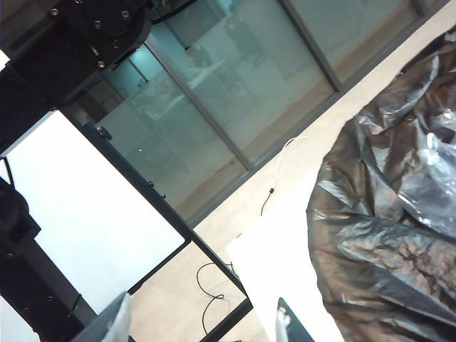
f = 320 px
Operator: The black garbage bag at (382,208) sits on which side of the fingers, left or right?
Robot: Right.
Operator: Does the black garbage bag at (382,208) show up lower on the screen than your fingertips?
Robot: No.
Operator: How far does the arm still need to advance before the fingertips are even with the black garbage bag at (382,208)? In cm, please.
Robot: About 5.4 centimetres, forward only.
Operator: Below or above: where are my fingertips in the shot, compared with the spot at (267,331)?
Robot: In the shot, the fingertips are above the spot at (267,331).
